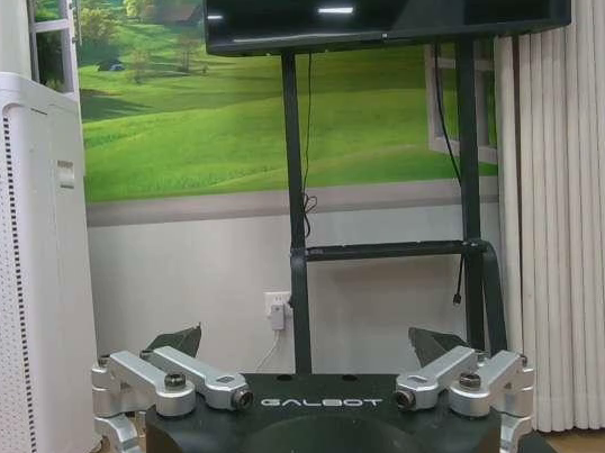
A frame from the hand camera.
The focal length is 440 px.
[request] Could you estimate how far the spot at pixel column 393, row 60 is from the camera? (in meters) Just the number.
[reply] 1.43
[request] Depth of the television stand seen at column 300, row 244 from the viewer? (in meters) Just the number.
[reply] 1.33
[request] Camera-to-spot at pixel column 382, row 33 range? (in meters) Just the number.
[reply] 1.19
